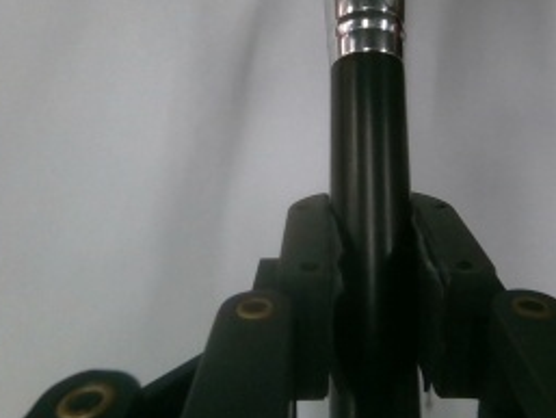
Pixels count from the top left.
Does the black handle at (371, 213) or the surface at (176, 98) sit farther from the camera?
A. the surface at (176, 98)
B. the black handle at (371, 213)
-> A. the surface at (176, 98)
which of the surface at (256, 115) and the surface at (373, 174) does the camera see from farther away
A. the surface at (256, 115)
B. the surface at (373, 174)
-> A. the surface at (256, 115)
How far does the surface at (256, 115) sit from the black handle at (371, 213)?
A. 275 millimeters
B. 172 millimeters
C. 108 millimeters
D. 67 millimeters
-> C. 108 millimeters
Compare the surface at (208, 237) with the surface at (159, 24): which one is closer to the camera?
A. the surface at (208, 237)
B. the surface at (159, 24)
-> A. the surface at (208, 237)
Of the surface at (193, 120) and the surface at (22, 306), is the latter farther from the camera?
A. No
B. Yes
-> A. No
